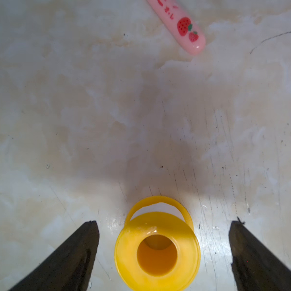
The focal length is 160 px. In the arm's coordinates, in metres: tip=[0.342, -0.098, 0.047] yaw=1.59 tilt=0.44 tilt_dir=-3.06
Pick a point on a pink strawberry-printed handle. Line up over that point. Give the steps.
Pink strawberry-printed handle: pixel (179, 27)
Where the gripper would land: (159, 227)
Error right in the picture ≈ 0.014 m
Error up in the picture ≈ 0.122 m
Picture right, in the arm's axes = (cos(yaw), sin(yaw)) = (cos(1.59), sin(1.59)) = (-0.019, 1.000)
Picture up, in the arm's axes = (-sin(yaw), cos(yaw)) = (-1.000, -0.019)
Move = error right · picture right + error up · picture up = 0.014 · (-0.019, 1.000) + 0.122 · (-1.000, -0.019) = (-0.122, 0.012) m
New position = tip + move = (0.342, -0.098) + (-0.122, 0.012) = (0.220, -0.086) m
Distance to move = √((-0.122)² + 0.012²) = 0.123 m
Lined up to begin with (within 0.02 m)? 0.123 ≥ 0.02, so no
